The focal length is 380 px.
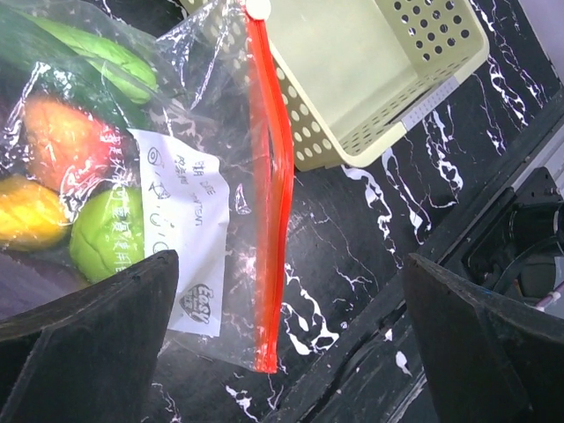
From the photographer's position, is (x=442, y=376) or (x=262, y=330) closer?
(x=442, y=376)

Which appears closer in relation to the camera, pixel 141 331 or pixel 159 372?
pixel 141 331

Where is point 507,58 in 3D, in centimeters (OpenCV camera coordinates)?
(29.6, -20.1, 48.8)

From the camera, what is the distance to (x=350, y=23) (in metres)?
0.383

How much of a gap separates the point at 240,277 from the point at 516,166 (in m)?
0.423

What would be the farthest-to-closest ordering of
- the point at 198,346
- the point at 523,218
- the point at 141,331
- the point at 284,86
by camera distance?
the point at 523,218
the point at 284,86
the point at 198,346
the point at 141,331

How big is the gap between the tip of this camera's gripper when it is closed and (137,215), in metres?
0.106

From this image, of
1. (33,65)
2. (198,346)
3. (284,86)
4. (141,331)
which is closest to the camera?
(141,331)

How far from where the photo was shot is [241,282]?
0.230 metres

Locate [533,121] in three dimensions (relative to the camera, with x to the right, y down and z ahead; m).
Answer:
(0.340, -0.122, 0.500)

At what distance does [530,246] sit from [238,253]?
1.197ft

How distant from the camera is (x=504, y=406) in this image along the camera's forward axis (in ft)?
0.250

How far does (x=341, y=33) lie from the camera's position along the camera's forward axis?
0.377 metres

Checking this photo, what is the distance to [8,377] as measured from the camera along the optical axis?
2.49 inches

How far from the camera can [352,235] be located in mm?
362

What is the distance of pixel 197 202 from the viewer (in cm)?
21.9

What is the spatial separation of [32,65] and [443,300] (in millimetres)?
227

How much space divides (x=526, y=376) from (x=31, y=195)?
0.238 meters

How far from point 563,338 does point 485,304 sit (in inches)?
1.02

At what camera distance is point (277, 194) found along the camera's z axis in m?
0.215

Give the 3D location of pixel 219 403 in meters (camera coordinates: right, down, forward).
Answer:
(-0.049, 0.151, 0.298)

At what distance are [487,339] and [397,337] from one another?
0.317 m

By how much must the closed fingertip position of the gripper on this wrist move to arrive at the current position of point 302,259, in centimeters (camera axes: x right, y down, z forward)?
(1.6, 2.4, 18.9)

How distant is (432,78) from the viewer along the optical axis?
1.182 ft

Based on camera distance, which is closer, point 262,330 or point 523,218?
point 262,330

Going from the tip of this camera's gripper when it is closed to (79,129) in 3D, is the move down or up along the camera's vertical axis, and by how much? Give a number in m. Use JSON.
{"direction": "up", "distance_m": 0.065}

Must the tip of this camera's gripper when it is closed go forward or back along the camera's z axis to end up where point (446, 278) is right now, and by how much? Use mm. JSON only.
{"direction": "back", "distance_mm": 40}
